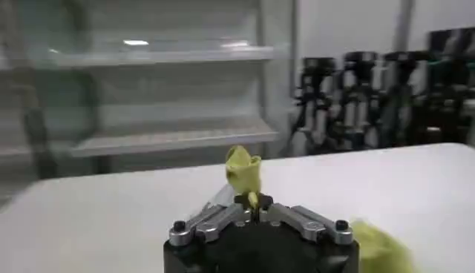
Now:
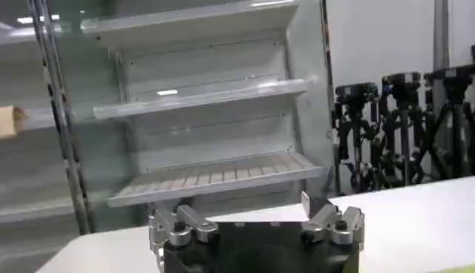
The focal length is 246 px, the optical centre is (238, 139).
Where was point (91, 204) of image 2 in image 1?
[51, 152]
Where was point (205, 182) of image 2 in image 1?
[169, 139]
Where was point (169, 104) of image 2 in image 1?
[137, 58]
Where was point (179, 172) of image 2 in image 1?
[143, 128]
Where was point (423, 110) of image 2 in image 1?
[375, 88]
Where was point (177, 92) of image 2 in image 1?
[145, 43]
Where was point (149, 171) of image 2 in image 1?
[113, 125]
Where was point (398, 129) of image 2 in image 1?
[351, 103]
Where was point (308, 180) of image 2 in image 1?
[267, 143]
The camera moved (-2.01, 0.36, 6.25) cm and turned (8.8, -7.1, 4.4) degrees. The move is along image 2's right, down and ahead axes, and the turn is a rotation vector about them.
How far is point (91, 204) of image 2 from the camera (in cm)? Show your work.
In image 1: (51, 152)
Lens distortion: small
Corrected for the turn = (51, 152) rotated by (-8.8, 7.1, -4.4) degrees = (94, 200)
Parallax in y = 200 - 204 = -4 px, too small to triangulate
Depth by eye: about 92.3 cm
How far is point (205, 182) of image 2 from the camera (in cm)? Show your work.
In image 1: (169, 139)
Lens distortion: small
Corrected for the turn = (169, 139) rotated by (-8.8, 7.1, -4.4) degrees = (202, 181)
Parallax in x = 202 - 205 = -3 px, too small to triangulate
Depth by eye: about 105.8 cm
